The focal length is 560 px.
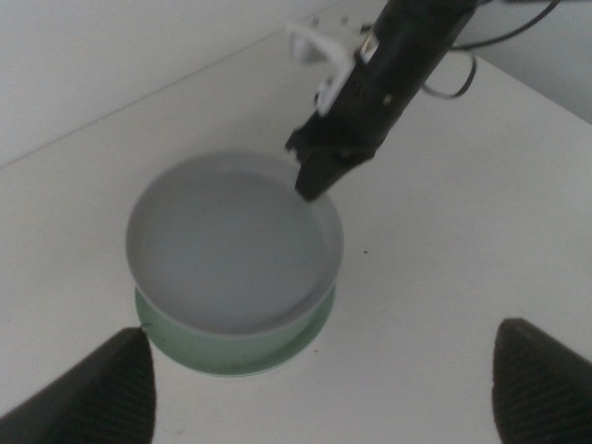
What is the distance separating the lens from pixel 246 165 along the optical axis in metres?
0.533

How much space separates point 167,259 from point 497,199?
0.373 meters

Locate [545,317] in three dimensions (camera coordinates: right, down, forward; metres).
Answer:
(0.243, 0.093, 0.538)

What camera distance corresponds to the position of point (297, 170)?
0.525 meters

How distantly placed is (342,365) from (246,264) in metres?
0.128

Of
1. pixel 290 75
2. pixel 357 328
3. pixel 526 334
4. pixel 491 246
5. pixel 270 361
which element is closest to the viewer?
pixel 526 334

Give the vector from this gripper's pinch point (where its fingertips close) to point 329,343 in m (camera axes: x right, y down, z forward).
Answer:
(0.025, 0.084, 0.397)

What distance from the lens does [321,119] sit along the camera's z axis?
0.446m

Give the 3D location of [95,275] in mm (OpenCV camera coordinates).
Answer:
(-197, 53, 555)

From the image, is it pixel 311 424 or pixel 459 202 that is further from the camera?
pixel 459 202

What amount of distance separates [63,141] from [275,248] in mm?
328

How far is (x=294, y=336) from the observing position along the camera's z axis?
51.0 cm

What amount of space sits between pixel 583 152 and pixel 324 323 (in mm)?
402

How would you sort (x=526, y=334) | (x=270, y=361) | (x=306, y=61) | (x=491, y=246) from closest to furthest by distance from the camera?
(x=526, y=334) → (x=306, y=61) → (x=270, y=361) → (x=491, y=246)

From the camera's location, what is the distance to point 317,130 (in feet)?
1.461

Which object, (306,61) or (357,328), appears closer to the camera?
(306,61)

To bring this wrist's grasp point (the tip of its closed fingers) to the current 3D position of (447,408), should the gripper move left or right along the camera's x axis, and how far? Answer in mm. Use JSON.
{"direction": "right", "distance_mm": 124}

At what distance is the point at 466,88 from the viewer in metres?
0.742

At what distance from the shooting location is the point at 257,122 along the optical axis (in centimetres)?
69.4

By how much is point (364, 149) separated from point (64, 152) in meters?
0.384

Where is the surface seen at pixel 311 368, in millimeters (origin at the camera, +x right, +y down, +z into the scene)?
(14, 132, 501)

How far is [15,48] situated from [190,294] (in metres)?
0.310

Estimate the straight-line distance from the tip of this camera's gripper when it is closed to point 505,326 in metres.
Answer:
0.037

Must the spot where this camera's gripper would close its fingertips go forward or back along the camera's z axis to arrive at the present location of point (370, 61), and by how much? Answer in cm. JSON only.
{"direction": "forward", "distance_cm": 28.1}

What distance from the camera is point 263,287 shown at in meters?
0.474

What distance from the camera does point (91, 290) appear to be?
54.5 cm

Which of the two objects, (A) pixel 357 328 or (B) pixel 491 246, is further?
(B) pixel 491 246
